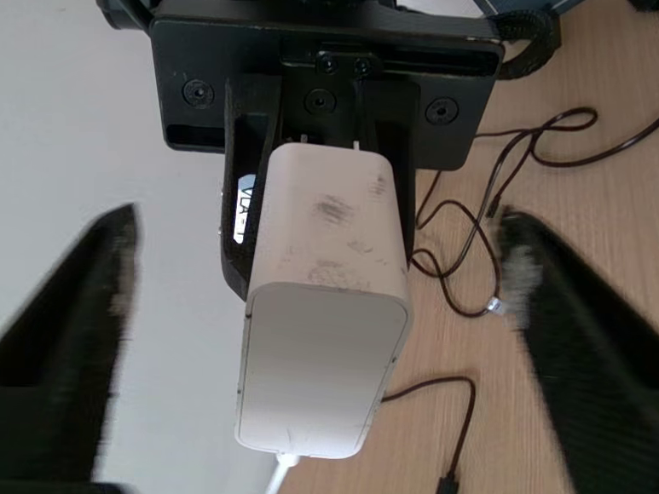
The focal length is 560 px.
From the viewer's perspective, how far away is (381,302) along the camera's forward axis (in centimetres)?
10.2

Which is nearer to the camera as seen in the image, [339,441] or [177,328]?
[339,441]

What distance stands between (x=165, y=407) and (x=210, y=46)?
36.2 centimetres

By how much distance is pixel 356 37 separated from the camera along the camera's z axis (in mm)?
171

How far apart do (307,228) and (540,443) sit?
1.066ft

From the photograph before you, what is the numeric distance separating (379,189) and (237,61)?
0.082 meters

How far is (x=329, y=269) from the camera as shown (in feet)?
0.339

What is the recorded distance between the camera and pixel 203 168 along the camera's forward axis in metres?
0.561

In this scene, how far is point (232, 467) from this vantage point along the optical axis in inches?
19.06

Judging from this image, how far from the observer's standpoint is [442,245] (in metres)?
0.568

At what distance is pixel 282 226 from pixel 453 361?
38.8 centimetres

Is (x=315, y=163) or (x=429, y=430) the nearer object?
(x=315, y=163)

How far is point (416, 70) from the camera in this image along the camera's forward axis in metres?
0.178

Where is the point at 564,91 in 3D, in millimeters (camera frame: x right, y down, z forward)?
(223, -149, 553)

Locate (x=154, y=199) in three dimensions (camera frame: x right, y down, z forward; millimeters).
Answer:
(-165, -45, 513)

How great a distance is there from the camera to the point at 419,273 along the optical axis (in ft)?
1.871

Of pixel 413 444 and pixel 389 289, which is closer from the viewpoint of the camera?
pixel 389 289

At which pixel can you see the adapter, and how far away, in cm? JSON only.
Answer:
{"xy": [321, 316], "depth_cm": 10.4}
